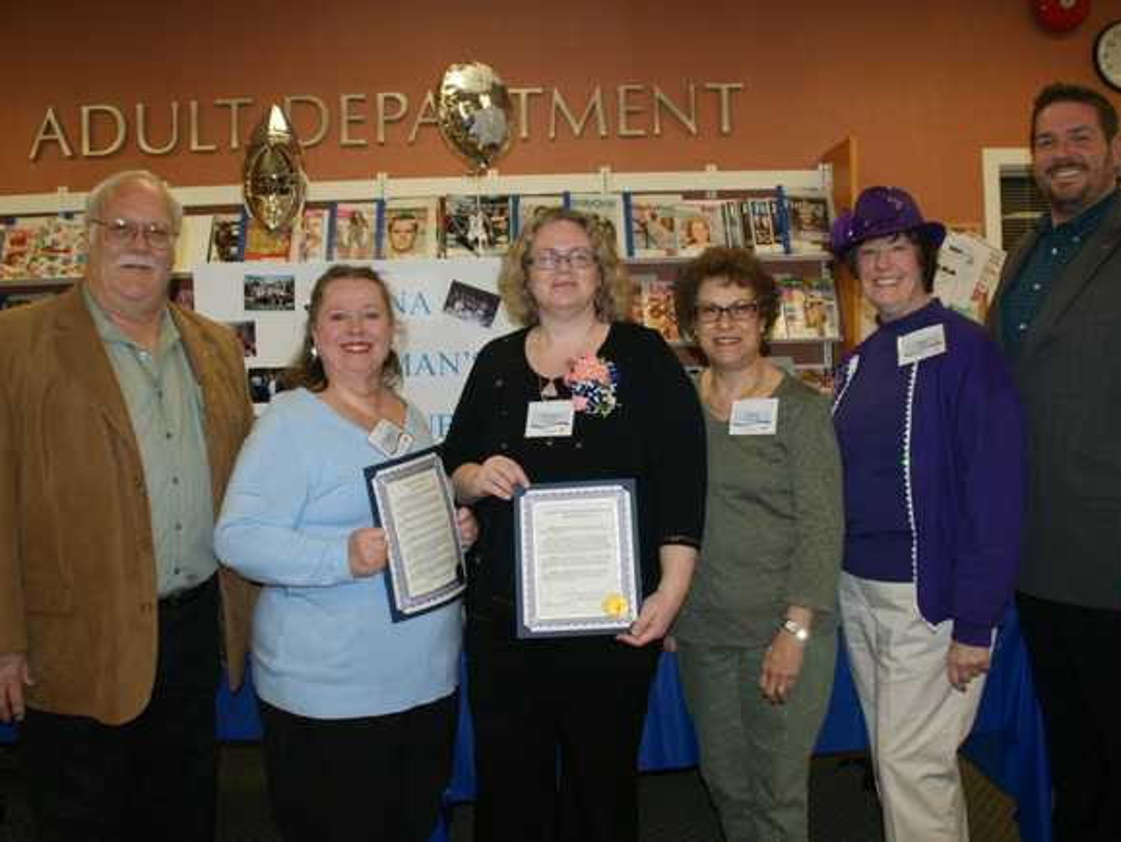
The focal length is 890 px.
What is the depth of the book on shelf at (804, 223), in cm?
520.7
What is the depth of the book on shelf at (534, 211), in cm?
508.2
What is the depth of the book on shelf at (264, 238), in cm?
467.6
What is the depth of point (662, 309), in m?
5.074
